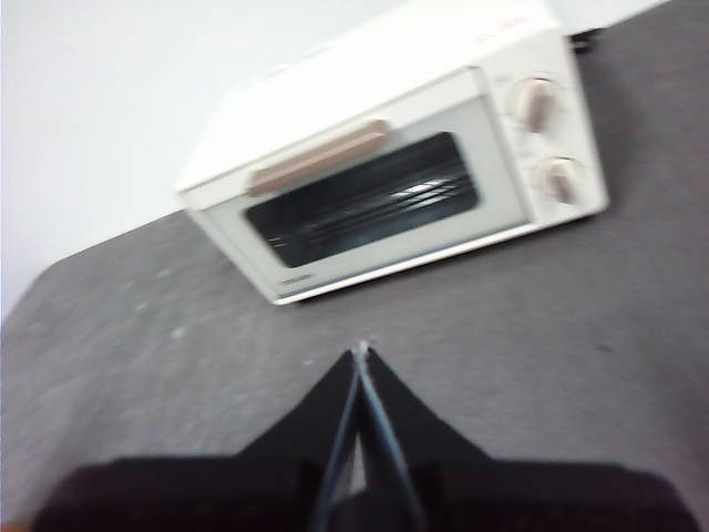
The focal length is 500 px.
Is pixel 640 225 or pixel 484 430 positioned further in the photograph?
pixel 640 225

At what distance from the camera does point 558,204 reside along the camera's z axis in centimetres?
45.8

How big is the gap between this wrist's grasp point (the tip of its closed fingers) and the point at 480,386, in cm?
28.6

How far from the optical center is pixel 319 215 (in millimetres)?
474

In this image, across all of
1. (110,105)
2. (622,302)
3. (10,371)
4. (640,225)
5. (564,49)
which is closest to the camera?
(564,49)

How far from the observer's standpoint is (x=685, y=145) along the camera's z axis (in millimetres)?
473

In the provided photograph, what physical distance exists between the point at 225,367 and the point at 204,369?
2.9cm

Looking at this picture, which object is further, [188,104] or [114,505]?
[188,104]

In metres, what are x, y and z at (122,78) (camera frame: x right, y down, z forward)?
(-0.377, -0.292, 0.786)

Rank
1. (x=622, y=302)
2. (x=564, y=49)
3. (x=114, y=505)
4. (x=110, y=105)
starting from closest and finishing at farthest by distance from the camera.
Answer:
(x=114, y=505) < (x=564, y=49) < (x=622, y=302) < (x=110, y=105)

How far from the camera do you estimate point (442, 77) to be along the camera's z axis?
0.37 meters

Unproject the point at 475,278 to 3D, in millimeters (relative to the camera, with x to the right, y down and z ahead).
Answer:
(107, 14, 475)

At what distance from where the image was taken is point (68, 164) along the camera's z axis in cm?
88.8

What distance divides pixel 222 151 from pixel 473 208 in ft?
0.79

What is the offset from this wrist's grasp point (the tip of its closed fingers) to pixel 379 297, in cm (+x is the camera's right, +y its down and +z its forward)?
(1.7, 0.8, 38.2)

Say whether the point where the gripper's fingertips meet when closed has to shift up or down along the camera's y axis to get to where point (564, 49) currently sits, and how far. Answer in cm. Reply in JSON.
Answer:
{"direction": "up", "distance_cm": 17.9}

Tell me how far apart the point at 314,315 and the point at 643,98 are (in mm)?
429

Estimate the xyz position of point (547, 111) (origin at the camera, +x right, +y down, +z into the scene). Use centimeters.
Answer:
(14.4, -12.0, 39.3)

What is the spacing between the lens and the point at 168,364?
59.0 centimetres

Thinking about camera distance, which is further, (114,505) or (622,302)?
(622,302)

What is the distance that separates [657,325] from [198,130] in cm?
74.3

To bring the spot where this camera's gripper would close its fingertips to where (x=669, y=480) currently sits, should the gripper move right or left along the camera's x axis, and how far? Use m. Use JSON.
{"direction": "right", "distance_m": 0.182}

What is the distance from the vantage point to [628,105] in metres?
0.55

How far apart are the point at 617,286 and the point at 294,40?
0.58 metres

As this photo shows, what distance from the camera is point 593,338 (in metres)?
0.38

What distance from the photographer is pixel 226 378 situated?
0.53 metres

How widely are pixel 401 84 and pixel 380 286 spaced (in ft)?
0.70
